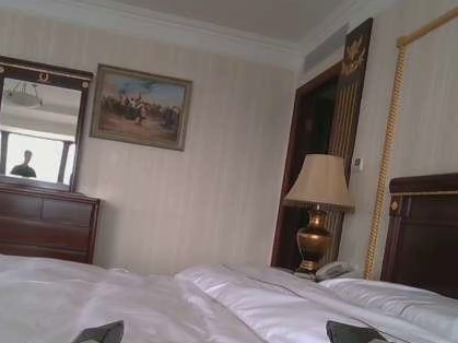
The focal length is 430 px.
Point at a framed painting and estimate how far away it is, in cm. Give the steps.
Pixel: (141, 108)
Endpoints: (94, 100), (187, 115)
Size in pixels = sqrt((187 - 94)^2 + (115 - 100)^2) = 94 px
Physical size: about 79.4 cm
Depth = focal length * physical size / size in pixels = 430 * 79.4 / 94 = 363.2 cm
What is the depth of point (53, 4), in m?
3.437
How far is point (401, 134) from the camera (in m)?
2.264
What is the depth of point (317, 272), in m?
2.371
